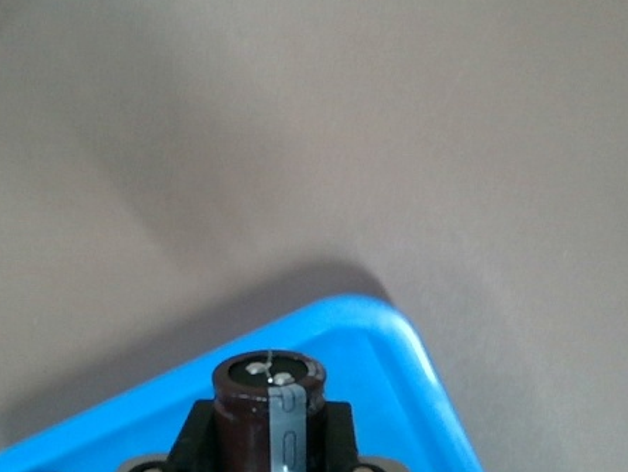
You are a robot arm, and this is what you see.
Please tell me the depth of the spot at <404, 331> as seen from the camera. 24.7cm
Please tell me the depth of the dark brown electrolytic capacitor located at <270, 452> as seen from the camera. 13.4cm
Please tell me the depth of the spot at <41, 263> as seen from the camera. 27.0cm
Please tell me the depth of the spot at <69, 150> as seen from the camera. 26.0cm
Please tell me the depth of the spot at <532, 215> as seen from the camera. 27.2cm
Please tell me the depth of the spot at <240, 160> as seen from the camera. 26.3cm
